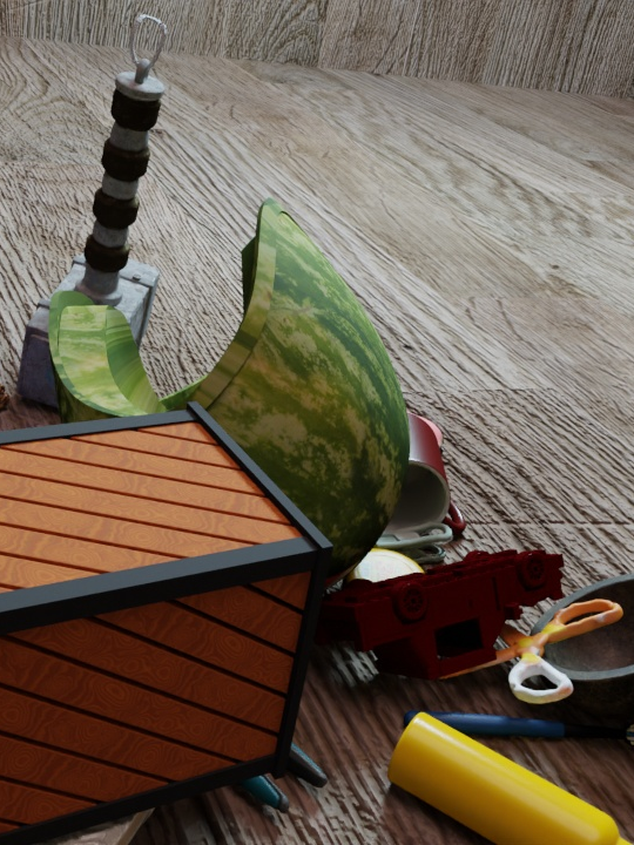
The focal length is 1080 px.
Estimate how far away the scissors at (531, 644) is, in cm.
68.8
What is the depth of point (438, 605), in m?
0.665
